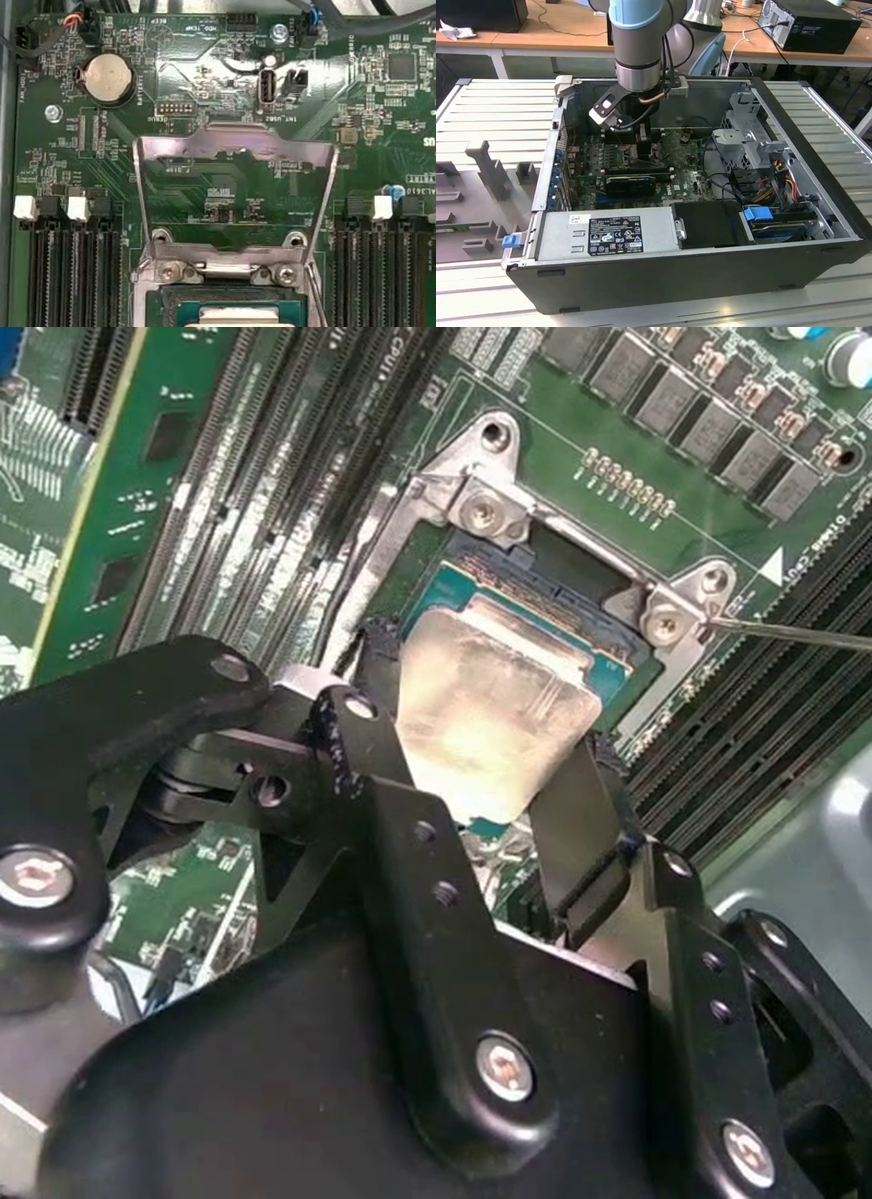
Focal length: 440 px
The depth of the spot at pixel x=278, y=264 is 170 mm.
A straight line from the cpu cover seen at x=197, y=151 to the spot at pixel x=352, y=185 would be 66 mm long.
The image puts the cpu cover seen at x=197, y=151 at a depth of 181 mm.
The distance between the lens and the spot at pixel x=244, y=278 is 167 mm.
As the crow flies, the spot at pixel x=278, y=264 to the spot at pixel x=425, y=247 is 58 mm.
The estimated depth of the spot at pixel x=368, y=317 from the camera is 170 mm.
From the lens, the spot at pixel x=352, y=185 is about 179 mm away.
